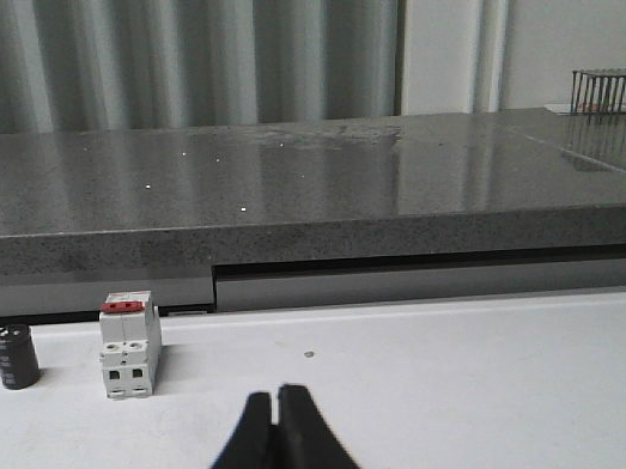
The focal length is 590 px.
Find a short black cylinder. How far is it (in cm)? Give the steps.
Position in the image: (13, 349)
Edge pixels: (8, 325), (23, 388)
Size in pixels = √((23 − 8)² + (388 − 325)²) = 65 px
True size ≈ 5.3 cm
Distance = focal length × true size ÷ size in pixels = 590 × 5.3 ÷ 65 = 48.1 cm
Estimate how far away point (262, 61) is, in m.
1.019
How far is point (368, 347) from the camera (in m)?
0.522
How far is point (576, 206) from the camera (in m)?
0.557
